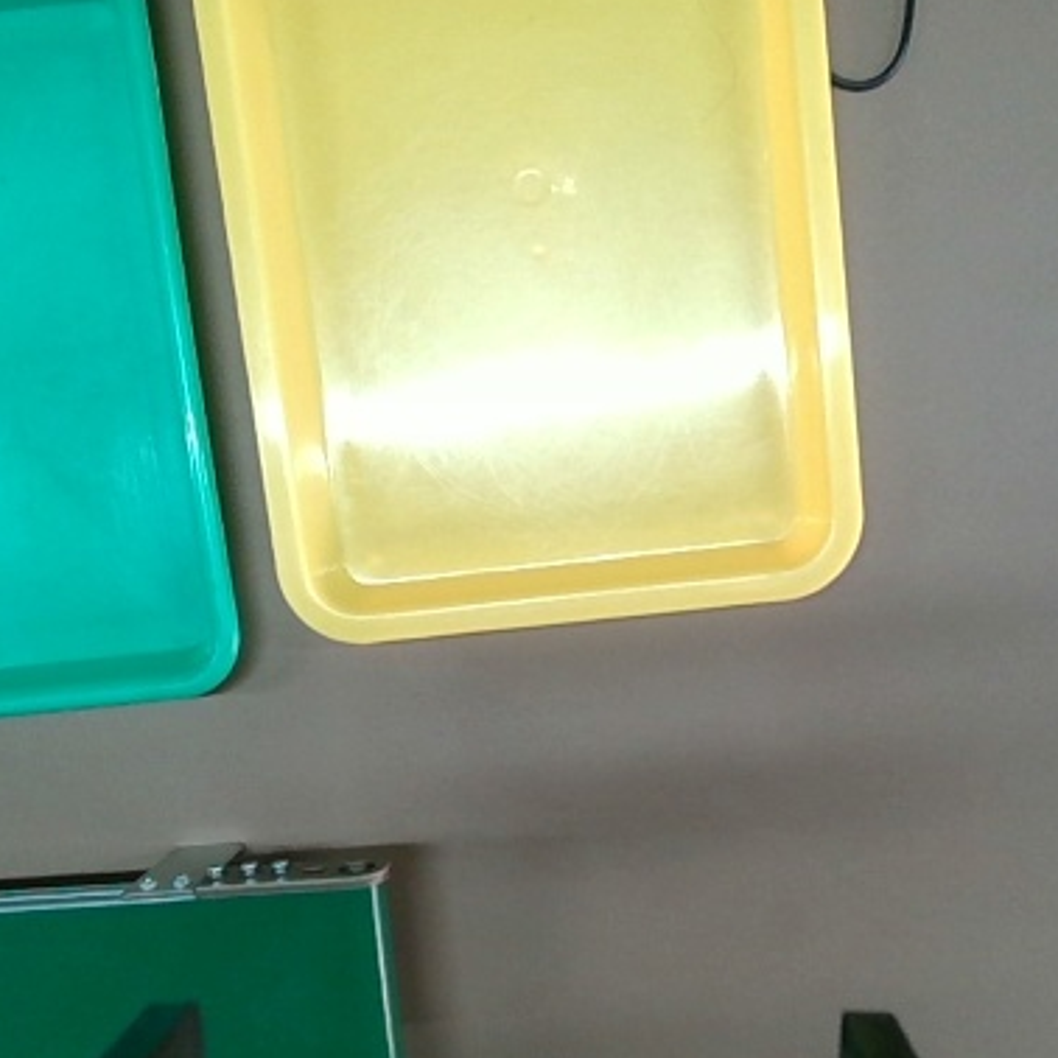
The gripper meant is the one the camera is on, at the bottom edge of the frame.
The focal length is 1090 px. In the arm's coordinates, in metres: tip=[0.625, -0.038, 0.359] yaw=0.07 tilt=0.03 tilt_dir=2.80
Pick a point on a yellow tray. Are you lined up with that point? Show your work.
Yellow tray: at (530, 197)
Spot straight below the gripper: (591, 687)
Error right in the picture: about -0.025 m
Error up in the picture: about 0.226 m
Picture right, in the arm's axes = (cos(yaw), sin(yaw)) = (cos(0.07), sin(0.07)) = (0.998, 0.070)
Picture up, in the arm's axes = (-sin(yaw), cos(yaw)) = (-0.070, 0.998)
Move = error right * picture right + error up * picture up = -0.025 * (0.998, 0.070) + 0.226 * (-0.070, 0.998) = (-0.041, 0.224) m
Target = tip + move = (0.625, -0.038) + (-0.041, 0.224) = (0.584, 0.186) m
Length of the move = sqrt((-0.041)^2 + 0.224^2) = 0.228 m
Lined up (within 0.02 m)? 0.228 >= 0.02, so no
